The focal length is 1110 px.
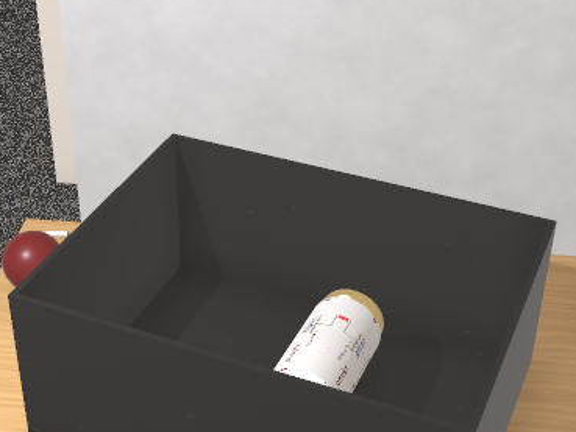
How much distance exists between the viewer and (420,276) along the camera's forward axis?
1124mm

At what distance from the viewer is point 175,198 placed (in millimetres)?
1191

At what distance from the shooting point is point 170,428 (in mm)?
934

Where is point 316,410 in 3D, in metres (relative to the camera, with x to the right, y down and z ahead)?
(0.021, 0.150, 0.855)

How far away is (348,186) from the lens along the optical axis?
1.100 metres

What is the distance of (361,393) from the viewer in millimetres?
1080

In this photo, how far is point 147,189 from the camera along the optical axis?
3.676ft

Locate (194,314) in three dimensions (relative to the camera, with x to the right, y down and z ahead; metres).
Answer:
(-0.099, 0.104, 1.176)

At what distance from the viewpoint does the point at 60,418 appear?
988 millimetres

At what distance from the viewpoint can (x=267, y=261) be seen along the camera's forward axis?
119.2cm

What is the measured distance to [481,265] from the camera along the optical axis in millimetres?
1088
